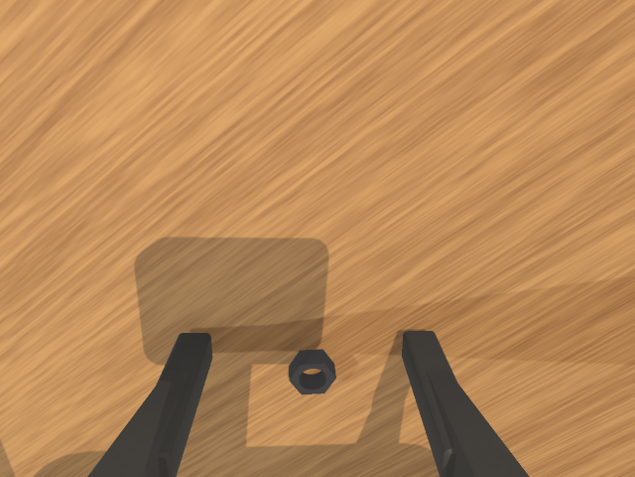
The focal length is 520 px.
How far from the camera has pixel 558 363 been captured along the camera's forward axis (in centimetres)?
13.1

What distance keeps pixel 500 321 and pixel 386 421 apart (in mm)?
41

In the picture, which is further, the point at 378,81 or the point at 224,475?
the point at 224,475

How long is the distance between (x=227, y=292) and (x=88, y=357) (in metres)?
0.037

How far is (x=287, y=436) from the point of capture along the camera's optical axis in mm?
137

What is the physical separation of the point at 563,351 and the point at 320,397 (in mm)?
62

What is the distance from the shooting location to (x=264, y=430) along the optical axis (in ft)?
0.445

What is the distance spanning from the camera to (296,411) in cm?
13.3

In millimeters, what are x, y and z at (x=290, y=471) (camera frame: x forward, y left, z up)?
(144, 8, -65)

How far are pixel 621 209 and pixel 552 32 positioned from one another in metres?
0.042

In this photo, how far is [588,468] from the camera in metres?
0.153

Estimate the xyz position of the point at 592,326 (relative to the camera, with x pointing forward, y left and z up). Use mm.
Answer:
(125, -67, -21)

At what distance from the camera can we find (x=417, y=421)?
138 mm

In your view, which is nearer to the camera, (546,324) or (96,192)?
(96,192)

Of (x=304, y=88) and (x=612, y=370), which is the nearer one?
(x=304, y=88)

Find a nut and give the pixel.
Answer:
(313, 380)

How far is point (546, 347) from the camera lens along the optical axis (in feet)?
0.419

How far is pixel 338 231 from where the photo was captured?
10.7 cm
